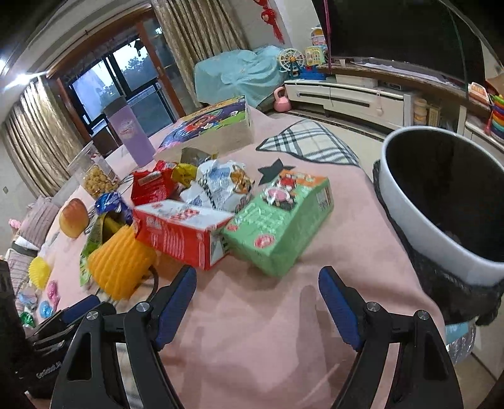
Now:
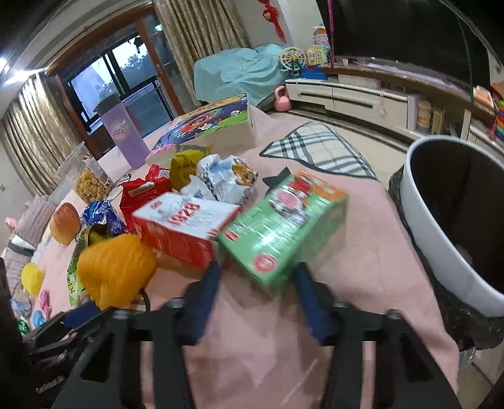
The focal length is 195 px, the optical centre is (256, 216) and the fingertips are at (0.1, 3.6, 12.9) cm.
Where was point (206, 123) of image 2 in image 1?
[208, 123]
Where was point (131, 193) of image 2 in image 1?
[141, 181]
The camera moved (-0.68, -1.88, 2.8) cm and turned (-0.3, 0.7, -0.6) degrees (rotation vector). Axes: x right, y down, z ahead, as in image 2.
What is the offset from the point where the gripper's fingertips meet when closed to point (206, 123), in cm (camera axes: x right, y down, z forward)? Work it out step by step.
Match in image 1: (208, 123)
Lens distortion: too large to triangulate
Depth by eye: about 27.9 cm
Right of the camera: about -8.0 cm
Down from the camera: about -14.9 cm
From the fingertips = (right, down, depth) - fingertips = (-8.0, -14.9, 27.9) - (0.1, 3.6, 12.9) = (-8.1, -18.5, 15.0) cm
Would closing now pinch that exact spot? no
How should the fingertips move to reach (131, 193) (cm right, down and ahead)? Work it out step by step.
Match in image 1: (141, 181)
Lens distortion: large, but it has little effect on this depth
Without the rotation = (141, 181) rotated by (0.3, -0.7, 0.6) degrees = (138, 178)
Disparity in y = 178 - 193 = -15 px
Pixels from centre = 178 - 216 = -38 px
Depth = (focal length * move down - pixels from centre * move ahead) / disparity = (195 * (-1.88) - (-38) * 2.8) / (-15) = (-366.6 - (-106.4)) / (-15) = -260.2 / (-15) = 17.3 cm
Right of the camera: about -13.1 cm
Down from the camera: about -2.5 cm
From the fingertips = (right, down, depth) - fingertips = (-13.1, -2.5, 17.3) - (0.1, 3.6, 12.9) = (-13.2, -6.1, 4.4) cm
Would closing now pinch that exact spot? no
